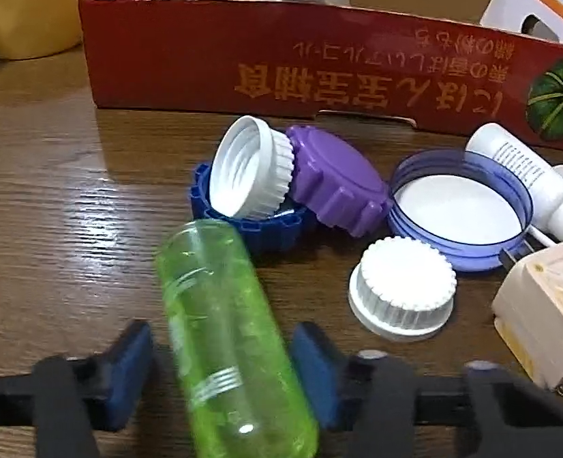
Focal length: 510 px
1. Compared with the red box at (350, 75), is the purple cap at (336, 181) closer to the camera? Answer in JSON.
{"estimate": true}
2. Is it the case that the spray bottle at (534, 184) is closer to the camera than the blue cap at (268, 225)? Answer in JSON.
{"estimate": false}
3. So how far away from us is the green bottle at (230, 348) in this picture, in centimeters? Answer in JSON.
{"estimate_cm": 12.7}
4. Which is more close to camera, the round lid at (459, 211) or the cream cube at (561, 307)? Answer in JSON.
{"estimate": "cream cube"}
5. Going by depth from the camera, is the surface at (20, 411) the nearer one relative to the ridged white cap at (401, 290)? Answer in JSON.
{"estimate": true}
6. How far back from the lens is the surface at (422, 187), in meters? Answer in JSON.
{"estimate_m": 0.240}
